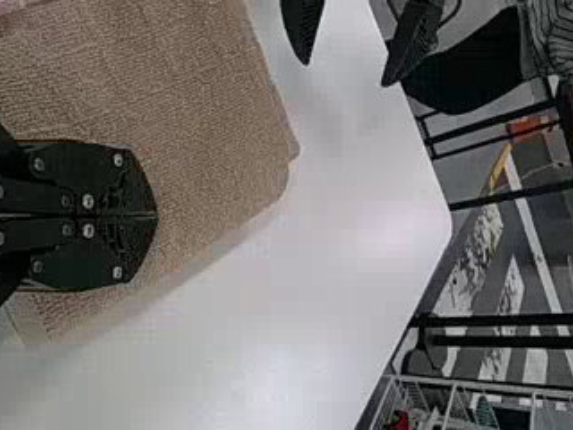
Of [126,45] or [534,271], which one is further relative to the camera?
[534,271]

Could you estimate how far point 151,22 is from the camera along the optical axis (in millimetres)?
244

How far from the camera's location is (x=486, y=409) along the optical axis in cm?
215.1

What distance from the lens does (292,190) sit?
0.347 meters

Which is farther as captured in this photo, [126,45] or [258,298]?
[258,298]

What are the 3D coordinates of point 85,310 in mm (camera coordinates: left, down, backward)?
(106, 50, -203)

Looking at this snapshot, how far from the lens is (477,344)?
2086 mm

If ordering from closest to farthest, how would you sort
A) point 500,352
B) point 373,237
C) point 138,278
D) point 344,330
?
point 138,278 → point 344,330 → point 373,237 → point 500,352

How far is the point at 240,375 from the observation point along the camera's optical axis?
0.268 meters

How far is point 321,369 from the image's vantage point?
0.327 m

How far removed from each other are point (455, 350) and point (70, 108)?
9.177 feet

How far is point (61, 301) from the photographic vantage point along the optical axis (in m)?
0.196

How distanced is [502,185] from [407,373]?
313.3 cm

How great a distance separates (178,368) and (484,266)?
3.564 metres

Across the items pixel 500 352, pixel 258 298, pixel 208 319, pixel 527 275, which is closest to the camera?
pixel 208 319

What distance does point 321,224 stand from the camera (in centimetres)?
36.7

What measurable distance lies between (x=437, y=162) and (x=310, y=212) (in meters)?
2.928

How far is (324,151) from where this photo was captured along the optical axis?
0.396 metres

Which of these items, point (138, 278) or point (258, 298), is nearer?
point (138, 278)

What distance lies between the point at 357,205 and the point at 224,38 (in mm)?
217

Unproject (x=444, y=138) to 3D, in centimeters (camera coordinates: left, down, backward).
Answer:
(-67.9, -32.6, -165.8)

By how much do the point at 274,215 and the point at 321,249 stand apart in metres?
0.063

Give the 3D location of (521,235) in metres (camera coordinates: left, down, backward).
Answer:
(-2.757, 0.241, -4.518)
